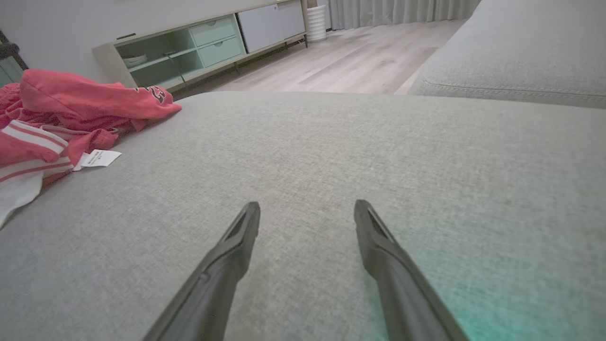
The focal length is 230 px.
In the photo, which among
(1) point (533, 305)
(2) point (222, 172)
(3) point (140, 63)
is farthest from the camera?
(3) point (140, 63)

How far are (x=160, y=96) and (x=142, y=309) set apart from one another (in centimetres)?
32.5

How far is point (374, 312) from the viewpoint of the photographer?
83 mm

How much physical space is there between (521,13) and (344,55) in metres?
1.736

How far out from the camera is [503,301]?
0.249 feet

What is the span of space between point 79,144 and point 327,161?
29.6 cm

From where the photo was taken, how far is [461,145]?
146 millimetres

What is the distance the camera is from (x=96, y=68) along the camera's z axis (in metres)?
1.577

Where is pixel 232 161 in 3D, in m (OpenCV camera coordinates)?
(-0.057, -0.022, 0.188)

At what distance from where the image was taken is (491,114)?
0.575ft

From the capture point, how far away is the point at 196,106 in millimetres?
358

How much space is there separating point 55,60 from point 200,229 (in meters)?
2.167

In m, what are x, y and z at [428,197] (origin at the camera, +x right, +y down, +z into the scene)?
(0.063, 0.004, 0.118)

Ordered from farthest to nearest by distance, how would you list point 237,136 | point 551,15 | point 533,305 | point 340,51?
1. point 340,51
2. point 551,15
3. point 237,136
4. point 533,305

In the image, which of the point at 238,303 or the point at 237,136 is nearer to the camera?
the point at 238,303

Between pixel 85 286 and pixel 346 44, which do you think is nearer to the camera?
pixel 85 286

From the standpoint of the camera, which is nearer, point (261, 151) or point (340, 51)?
point (261, 151)

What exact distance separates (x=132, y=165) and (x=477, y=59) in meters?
0.510

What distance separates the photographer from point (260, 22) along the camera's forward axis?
2099 mm

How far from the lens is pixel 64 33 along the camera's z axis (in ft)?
4.574

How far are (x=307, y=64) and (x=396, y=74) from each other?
36.15 inches

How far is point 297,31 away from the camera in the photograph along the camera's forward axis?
2509 millimetres

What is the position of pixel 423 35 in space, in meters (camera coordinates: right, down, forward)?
(1.144, -1.461, 2.169)
